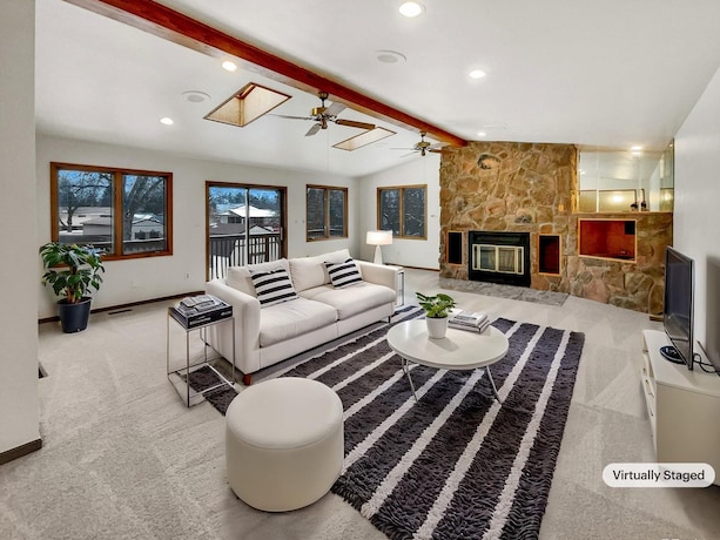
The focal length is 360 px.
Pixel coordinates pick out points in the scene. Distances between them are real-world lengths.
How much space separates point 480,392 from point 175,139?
4875mm

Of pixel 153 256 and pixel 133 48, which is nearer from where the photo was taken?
pixel 133 48

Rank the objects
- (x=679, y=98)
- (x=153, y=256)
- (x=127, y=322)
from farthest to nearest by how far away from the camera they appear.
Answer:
(x=153, y=256) → (x=127, y=322) → (x=679, y=98)

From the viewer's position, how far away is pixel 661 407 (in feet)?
6.18

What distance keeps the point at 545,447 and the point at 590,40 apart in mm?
2550

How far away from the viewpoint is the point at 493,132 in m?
5.54

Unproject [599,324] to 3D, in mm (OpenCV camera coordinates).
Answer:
(2976, 679, 4508)

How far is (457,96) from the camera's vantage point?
3.85 m

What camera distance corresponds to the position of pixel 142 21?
7.67 feet

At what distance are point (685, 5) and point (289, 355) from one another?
11.2ft

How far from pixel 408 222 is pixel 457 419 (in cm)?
696

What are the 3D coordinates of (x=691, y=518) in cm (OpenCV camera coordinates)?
(152, 114, 166)

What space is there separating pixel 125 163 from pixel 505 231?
628 centimetres

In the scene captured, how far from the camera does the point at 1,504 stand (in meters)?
1.72

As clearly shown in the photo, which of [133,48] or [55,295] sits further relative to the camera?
[55,295]

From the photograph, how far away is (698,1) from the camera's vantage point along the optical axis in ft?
6.00

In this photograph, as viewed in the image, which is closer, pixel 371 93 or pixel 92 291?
pixel 371 93

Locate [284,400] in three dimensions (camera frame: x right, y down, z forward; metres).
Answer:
(-0.39, 0.69, 1.91)

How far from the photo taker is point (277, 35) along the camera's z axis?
107 inches

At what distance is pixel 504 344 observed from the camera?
8.99 feet

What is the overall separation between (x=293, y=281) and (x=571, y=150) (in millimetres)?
5090

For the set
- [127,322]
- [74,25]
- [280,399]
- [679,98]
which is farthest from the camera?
[127,322]

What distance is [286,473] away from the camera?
1628mm
